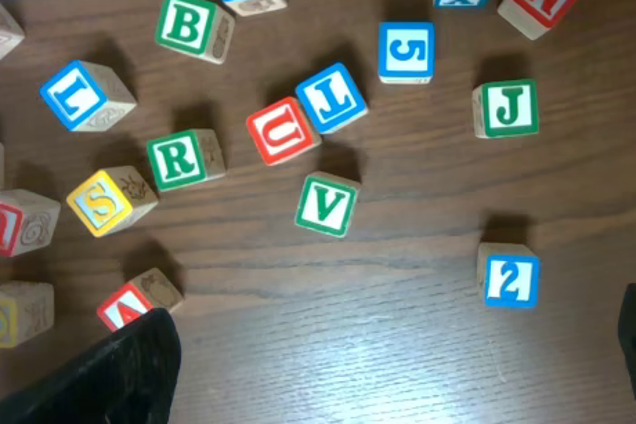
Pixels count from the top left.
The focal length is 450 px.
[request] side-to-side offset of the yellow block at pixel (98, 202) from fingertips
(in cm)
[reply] left by 16.6
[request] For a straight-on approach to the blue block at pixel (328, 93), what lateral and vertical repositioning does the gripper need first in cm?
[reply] left by 3.2, up by 0.8
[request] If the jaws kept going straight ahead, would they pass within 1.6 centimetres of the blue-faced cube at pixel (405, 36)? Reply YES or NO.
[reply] NO
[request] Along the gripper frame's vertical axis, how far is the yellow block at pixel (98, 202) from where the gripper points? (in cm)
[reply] down by 5.1
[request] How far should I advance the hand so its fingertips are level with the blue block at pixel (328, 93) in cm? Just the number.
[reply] 17.2
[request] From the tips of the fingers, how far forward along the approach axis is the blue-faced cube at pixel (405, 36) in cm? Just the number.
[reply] 18.1
